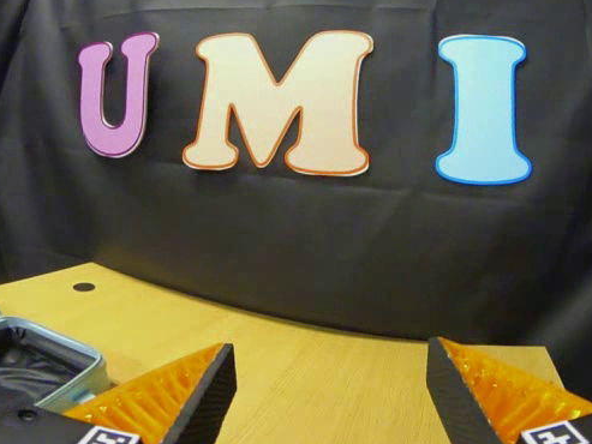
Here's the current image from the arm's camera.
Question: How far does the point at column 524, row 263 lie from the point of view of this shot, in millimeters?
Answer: The camera is 611 mm from the point at column 524, row 263.

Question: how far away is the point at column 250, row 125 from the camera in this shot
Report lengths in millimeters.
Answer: 704 mm from the camera.

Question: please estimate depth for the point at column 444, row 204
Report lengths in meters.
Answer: Depth: 0.632 m.

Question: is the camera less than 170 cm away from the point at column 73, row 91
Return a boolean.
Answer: True

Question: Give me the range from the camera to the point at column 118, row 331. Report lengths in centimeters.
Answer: Roughly 63.3 cm from the viewpoint.

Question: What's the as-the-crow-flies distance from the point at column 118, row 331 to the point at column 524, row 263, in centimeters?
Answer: Estimated: 75.8 cm.

